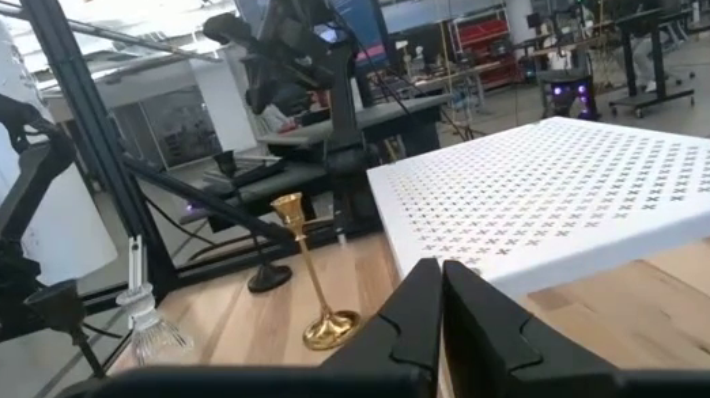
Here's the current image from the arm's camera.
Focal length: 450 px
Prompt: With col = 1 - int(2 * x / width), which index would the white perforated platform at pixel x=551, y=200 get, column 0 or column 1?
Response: Column 0.

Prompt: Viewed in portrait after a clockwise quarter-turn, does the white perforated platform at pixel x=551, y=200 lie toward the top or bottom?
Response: Bottom.

